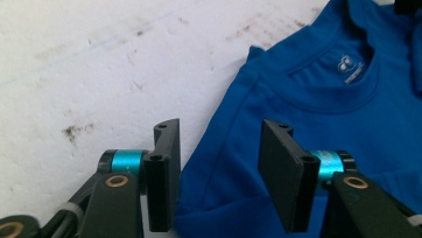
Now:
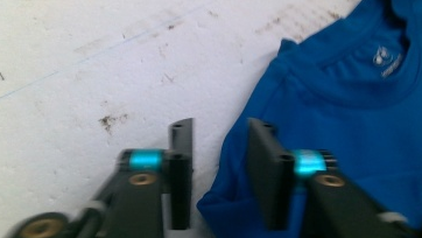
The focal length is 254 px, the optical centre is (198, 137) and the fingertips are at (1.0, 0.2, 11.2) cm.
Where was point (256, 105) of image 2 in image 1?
[227, 112]
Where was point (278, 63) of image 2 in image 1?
[248, 70]
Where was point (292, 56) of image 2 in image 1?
[261, 63]
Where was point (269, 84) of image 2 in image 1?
[240, 91]
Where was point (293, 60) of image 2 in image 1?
[262, 66]
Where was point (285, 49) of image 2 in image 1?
[253, 56]
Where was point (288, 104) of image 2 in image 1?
[258, 111]
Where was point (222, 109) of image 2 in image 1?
[192, 116]
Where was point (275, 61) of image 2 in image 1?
[245, 68]
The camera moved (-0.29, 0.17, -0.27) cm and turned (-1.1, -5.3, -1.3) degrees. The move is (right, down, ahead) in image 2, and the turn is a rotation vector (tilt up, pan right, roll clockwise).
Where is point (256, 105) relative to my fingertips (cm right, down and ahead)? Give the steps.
In image 1: (227, 112)
Lens distortion: small
Corrected for the turn = (227, 112) rotated by (1.1, 5.3, 1.3) degrees = (252, 108)
Disparity in x = 252 - 256 = -4 px, too small to triangulate
Depth by eye ≈ 11.7 cm
Right of the camera = (x - centre x) · depth / focal length = (256 - 198) · 11.7 / 254 = 2.7 cm
Down from the camera = (y - centre y) · depth / focal length = (105 - 137) · 11.7 / 254 = -1.5 cm
From the fingertips = (right, down, depth) - fingertips = (2.7, -1.5, 11.7) - (1.0, 0.2, 11.2) = (1.7, -1.7, 0.5) cm
If I closed now, would that point be between the fingertips? maybe
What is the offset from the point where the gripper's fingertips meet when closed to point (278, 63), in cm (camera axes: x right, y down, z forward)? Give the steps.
In image 1: (248, 70)
Lens distortion: small
Corrected for the turn = (248, 70) rotated by (1.1, 5.3, 1.3) degrees = (275, 65)
Disparity in x = 275 - 278 = -3 px, too small to triangulate
Depth by eye ≈ 13.5 cm
Right of the camera = (x - centre x) · depth / focal length = (278 - 198) · 13.5 / 254 = 4.3 cm
Down from the camera = (y - centre y) · depth / focal length = (63 - 137) · 13.5 / 254 = -3.9 cm
From the fingertips = (right, down, depth) - fingertips = (4.3, -3.9, 13.5) - (1.0, 0.2, 11.2) = (3.3, -4.1, 2.3) cm
If I closed now, would that point be between the fingertips? no
